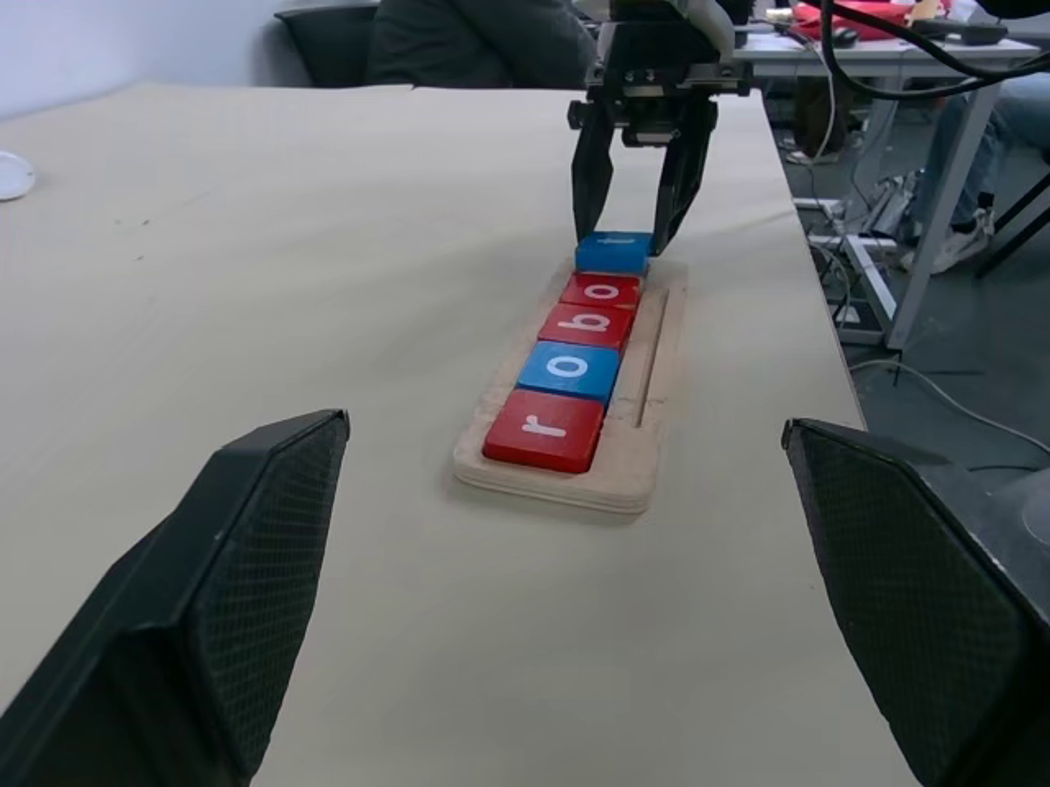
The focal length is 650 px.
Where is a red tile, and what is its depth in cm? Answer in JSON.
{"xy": [542, 430], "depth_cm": 18.4}
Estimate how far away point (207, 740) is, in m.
0.061
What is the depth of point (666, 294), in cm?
26.6
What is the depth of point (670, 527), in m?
0.166
